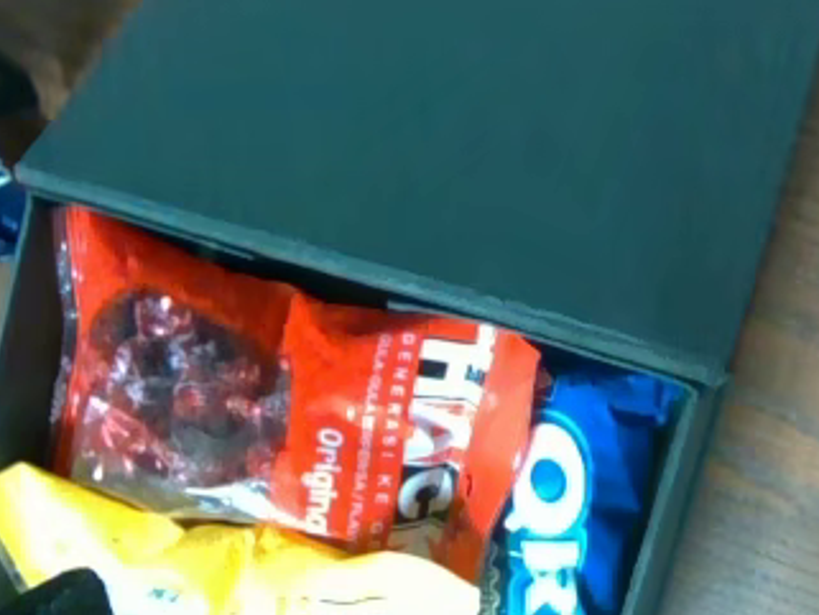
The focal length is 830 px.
To make the red snack pack at <264, 407>'s bounding box enclose the blue Oreo pack at <570, 529> as well, do you extend it on the left or right side?
=> Right
If a hand at the photo's centre retreats from the blue Oreo pack at <570, 529>, does it go right or left?
=> Left
